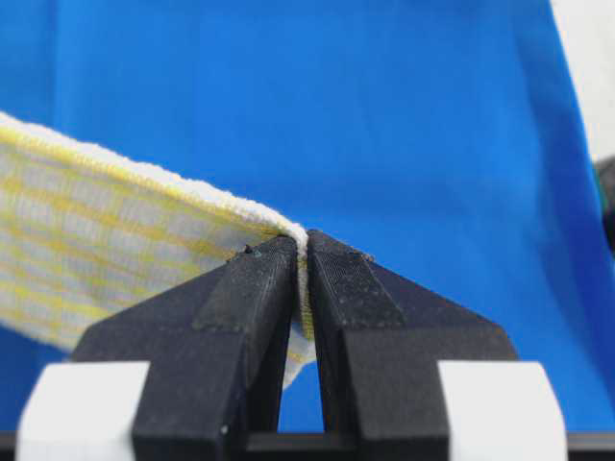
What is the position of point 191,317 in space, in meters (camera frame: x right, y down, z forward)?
(-0.017, 0.014, 0.098)

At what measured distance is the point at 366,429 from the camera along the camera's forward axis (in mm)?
73

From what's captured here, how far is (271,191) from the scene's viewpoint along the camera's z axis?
1.025ft

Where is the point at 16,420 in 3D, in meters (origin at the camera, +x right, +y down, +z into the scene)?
(-0.115, 0.079, 0.249)

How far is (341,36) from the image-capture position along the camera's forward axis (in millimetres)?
357

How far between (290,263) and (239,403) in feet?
0.183

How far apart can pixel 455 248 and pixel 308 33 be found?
0.148m

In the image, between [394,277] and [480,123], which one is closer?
[394,277]

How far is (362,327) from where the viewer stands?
93 mm

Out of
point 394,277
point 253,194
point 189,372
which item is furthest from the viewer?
point 253,194

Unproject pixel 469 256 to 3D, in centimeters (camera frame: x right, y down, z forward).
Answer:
(9.2, 1.6, 32.7)

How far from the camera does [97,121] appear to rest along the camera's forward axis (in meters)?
0.301

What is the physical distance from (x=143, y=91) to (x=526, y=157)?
0.723 feet

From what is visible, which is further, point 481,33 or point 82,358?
point 481,33

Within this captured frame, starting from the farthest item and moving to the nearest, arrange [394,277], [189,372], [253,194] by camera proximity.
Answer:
[253,194]
[394,277]
[189,372]

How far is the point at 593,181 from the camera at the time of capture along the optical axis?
0.350 m

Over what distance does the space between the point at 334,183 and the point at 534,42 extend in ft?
0.574

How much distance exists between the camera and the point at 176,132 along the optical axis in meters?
0.310

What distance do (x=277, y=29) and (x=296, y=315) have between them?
0.779 feet

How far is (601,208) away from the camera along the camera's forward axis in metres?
0.348

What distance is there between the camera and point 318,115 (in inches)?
13.20

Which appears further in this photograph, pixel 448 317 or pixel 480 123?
pixel 480 123

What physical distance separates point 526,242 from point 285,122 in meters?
0.149
